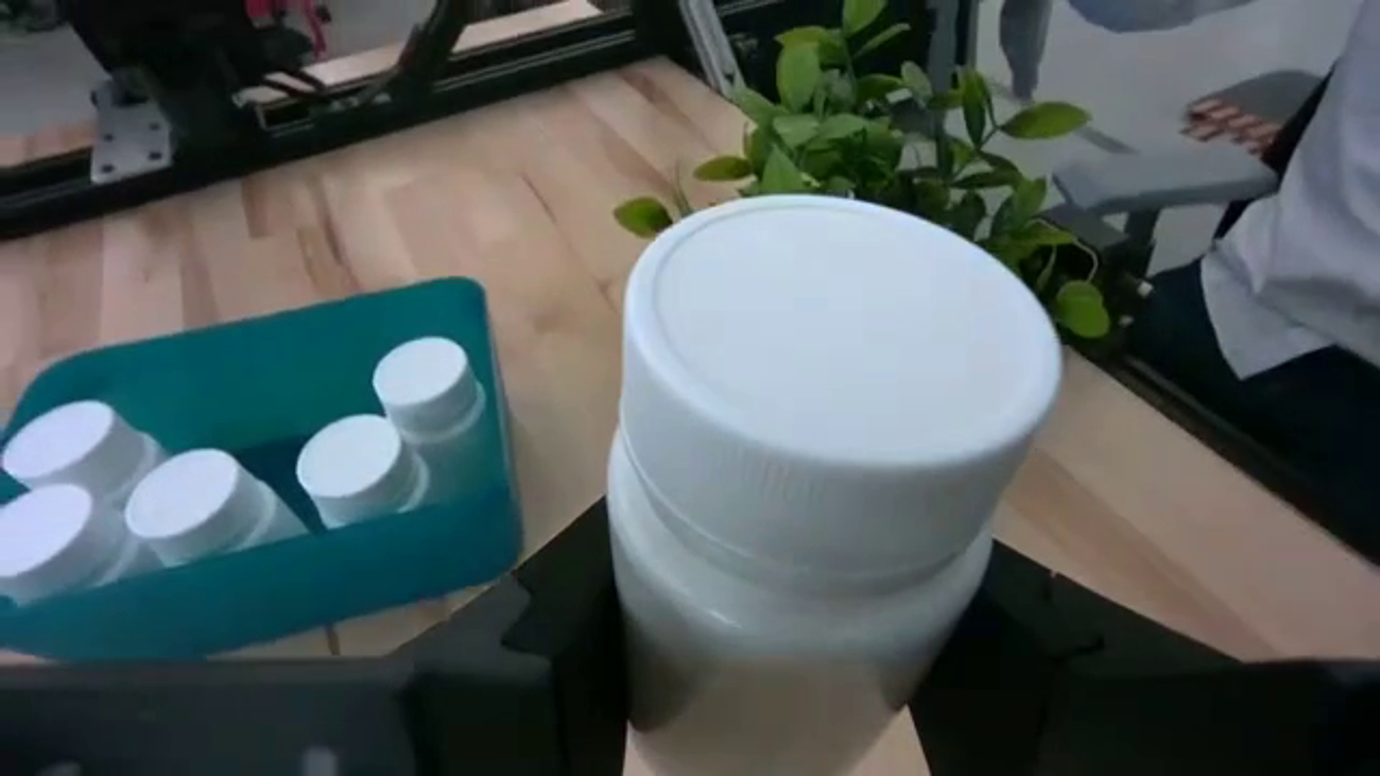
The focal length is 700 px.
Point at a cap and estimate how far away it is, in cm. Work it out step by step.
Position in the image: (842, 345)
Opposite edges: (624, 358), (1047, 413)
Size in the image = √((1047 - 624)² + (413 - 358)²) = 427 px
True size ≈ 3.1 cm
Distance = focal length · true size / size in the image = 700 · 3.1 / 427 = 5.1 cm
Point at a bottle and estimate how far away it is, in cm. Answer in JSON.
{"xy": [203, 509], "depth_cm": 22.7}
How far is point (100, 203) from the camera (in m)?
0.48
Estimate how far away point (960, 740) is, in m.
0.08
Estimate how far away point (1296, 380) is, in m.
0.69
